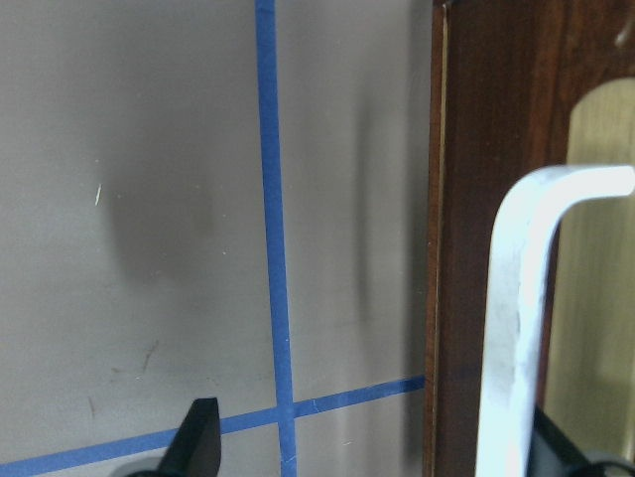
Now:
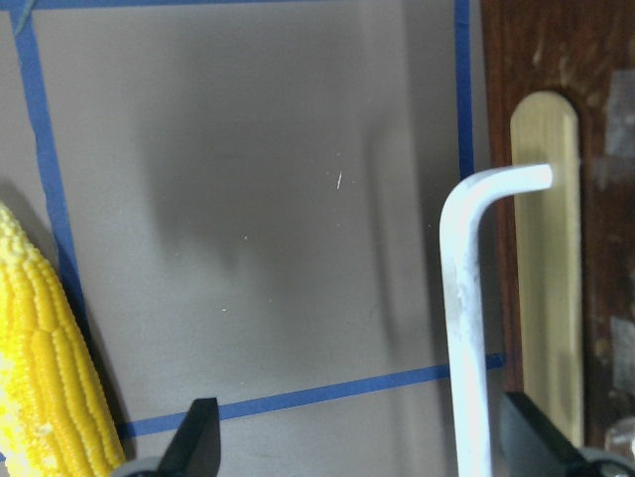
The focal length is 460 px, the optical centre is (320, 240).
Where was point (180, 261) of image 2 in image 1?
out of view
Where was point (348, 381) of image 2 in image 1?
[121, 440]
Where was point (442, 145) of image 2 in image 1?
[244, 154]
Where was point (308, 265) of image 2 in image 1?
[59, 300]
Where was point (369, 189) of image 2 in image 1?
[146, 204]
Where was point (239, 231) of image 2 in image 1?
out of view
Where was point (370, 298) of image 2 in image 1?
[149, 340]
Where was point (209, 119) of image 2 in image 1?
out of view
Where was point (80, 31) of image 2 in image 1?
out of view
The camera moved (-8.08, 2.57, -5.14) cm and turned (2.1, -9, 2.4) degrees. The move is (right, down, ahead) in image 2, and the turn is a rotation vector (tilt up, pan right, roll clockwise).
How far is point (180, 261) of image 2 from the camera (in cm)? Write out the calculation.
In image 1: out of view, so can't triangulate
Estimated depth ≈ 27.4 cm
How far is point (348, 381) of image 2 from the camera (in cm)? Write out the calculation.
In image 1: (121, 440)
Lens distortion: small
Without the rotation = (121, 440) rotated by (-2.1, 9, -2.4) degrees = (208, 456)
Parallax in x = 208 - 348 = -140 px
Pixels from centre = 208 - 320 = -112 px
Depth = (focal length × move right - pixels from centre × move ahead) / parallax = (460 × (-8.08) - (-112) × (-5.14)) / (-140) = (-3716.8 - 575.68) / (-140) = -4292.48 / (-140) = 30.7 cm
